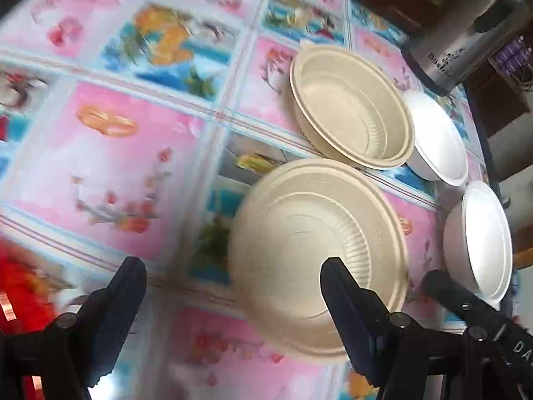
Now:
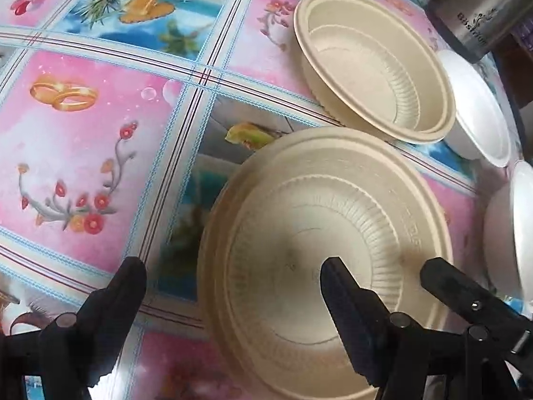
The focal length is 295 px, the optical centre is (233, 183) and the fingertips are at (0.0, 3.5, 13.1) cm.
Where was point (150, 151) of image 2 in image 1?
[182, 172]
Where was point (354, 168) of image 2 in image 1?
[333, 188]
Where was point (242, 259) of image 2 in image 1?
[252, 254]
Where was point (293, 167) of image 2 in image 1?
[288, 186]
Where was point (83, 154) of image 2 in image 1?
[128, 171]
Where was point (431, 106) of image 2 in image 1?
[395, 139]
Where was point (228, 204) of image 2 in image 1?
[241, 214]
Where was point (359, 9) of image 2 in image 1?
[342, 60]
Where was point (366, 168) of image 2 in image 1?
[342, 188]
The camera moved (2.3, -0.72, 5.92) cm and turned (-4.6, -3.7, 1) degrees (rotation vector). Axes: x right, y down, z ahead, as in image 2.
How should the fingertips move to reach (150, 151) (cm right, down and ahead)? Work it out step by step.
In image 1: (182, 172)
Lens distortion: small
Corrected for the turn = (182, 172) rotated by (4.6, 3.7, -1) degrees = (201, 149)
Disparity in x = 201 - 150 = 51 px
Pixels from centre = 201 - 233 = -32 px
Depth = (focal length * move right - pixels from centre * move ahead) / disparity = (295 * 2.3 - (-32) * 5.92) / 51 = (678.5 - (-189.44)) / 51 = 867.94 / 51 = 17.0 cm
Right of the camera = (x - centre x) * depth / focal length = (150 - 233) * 17.0 / 295 = -4.8 cm
Down from the camera = (y - centre y) * depth / focal length = (151 - 183) * 17.0 / 295 = -1.8 cm
Offset = (right, down, depth) - fingertips = (-4.8, -1.8, 17.0) - (0.0, 3.5, 13.1) = (-4.8, -5.3, 3.9) cm
Would closing now pinch that exact spot? no
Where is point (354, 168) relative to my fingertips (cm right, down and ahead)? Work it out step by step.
In image 1: (333, 188)
Lens distortion: small
Corrected for the turn = (333, 188) rotated by (4.6, 3.7, -1) degrees = (355, 162)
Disparity in y = 162 - 168 = -6 px, too small to triangulate
Depth by eye: about 15.7 cm
Right of the camera: about 6.8 cm
Down from the camera: about -0.8 cm
Offset = (right, down, depth) - fingertips = (6.8, -0.8, 15.7) - (0.0, 3.5, 13.1) = (6.8, -4.3, 2.6) cm
Would closing now pinch that exact spot? no
